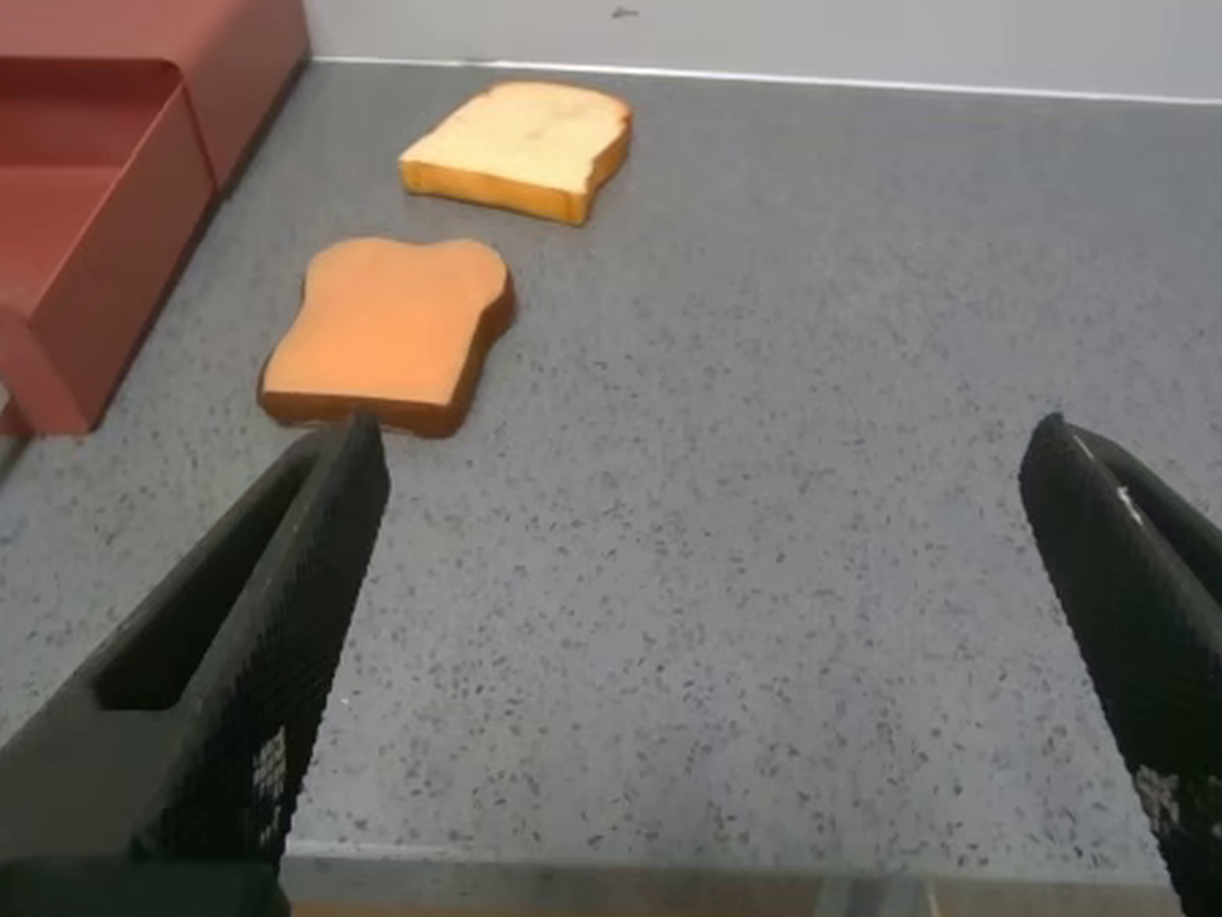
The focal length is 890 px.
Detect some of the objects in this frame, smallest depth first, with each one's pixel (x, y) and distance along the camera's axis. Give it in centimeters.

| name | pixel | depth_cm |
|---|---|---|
| yellow bread slice | [401, 333] | 37.3 |
| yellow bread slice | [532, 148] | 49.6 |

